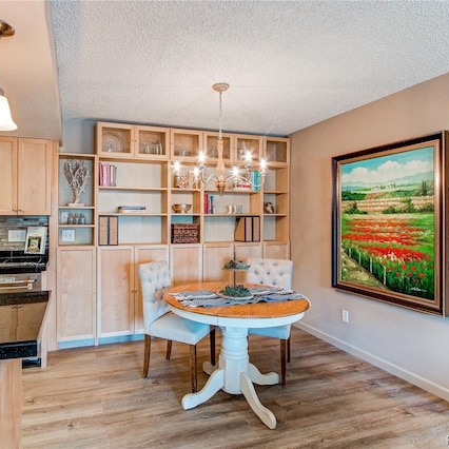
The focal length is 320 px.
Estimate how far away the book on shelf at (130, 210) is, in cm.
372.1
